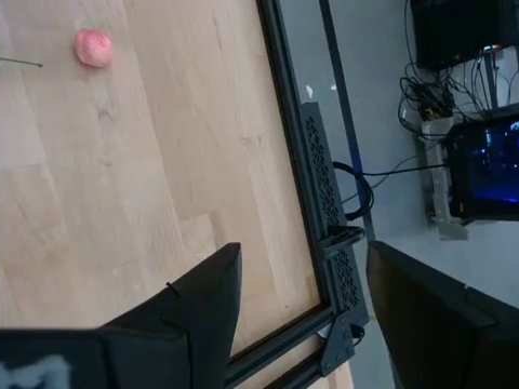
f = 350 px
1. to reach the small pink fruit seen at (91,42) the gripper should move how much each direction in its frame
Report lengths in millimetres.
Left by 155 mm / up by 74 mm / forward by 214 mm
